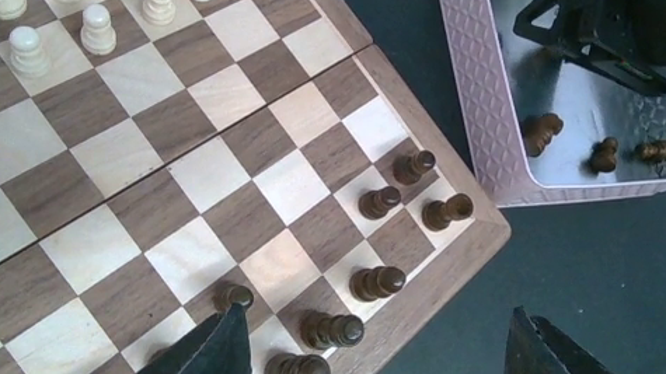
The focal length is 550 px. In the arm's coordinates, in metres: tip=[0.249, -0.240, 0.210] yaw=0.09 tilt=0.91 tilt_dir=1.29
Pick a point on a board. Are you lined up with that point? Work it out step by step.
Board: at (136, 150)
Going straight down, the gripper lands at: (219, 359)
Gap right in the image: about -0.049 m
Gap up in the image: about 0.091 m
Image right, in the arm's axes = (cos(yaw), sin(yaw)) = (cos(0.09), sin(0.09)) = (0.996, 0.090)
Image up, in the arm's axes = (-sin(yaw), cos(yaw)) = (-0.090, 0.996)
Move = gap right * image right + gap up * image up = -0.049 * (0.996, 0.090) + 0.091 * (-0.090, 0.996) = (-0.057, 0.086) m
Goal = tip + move = (0.249, -0.240) + (-0.057, 0.086) = (0.192, -0.154) m
Length of the move = sqrt((-0.057)^2 + 0.086^2) = 0.103 m
Lined up (within 0.02 m)? 0.103 >= 0.02, so no
